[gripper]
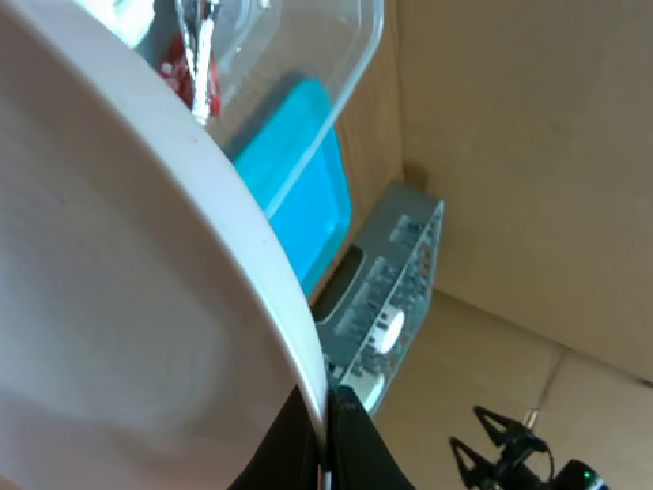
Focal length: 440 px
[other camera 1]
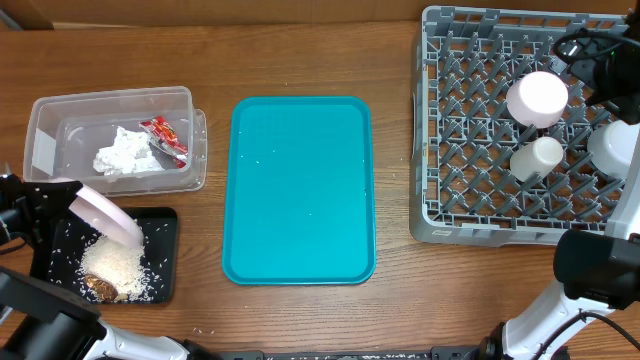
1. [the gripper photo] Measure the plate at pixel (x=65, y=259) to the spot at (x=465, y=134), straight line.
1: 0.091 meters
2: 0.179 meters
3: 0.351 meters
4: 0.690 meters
4
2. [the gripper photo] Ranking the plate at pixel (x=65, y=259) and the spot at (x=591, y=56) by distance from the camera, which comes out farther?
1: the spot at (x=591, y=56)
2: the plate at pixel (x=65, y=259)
1
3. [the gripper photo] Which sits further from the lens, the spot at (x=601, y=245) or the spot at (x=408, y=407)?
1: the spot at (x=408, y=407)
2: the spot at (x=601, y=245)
1
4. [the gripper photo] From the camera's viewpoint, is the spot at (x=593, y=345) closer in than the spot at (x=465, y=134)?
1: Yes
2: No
2
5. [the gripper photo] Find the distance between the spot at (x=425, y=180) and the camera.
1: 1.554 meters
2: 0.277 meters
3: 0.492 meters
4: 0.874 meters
4
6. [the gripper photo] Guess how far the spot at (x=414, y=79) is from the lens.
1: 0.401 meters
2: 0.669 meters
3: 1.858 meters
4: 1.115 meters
2
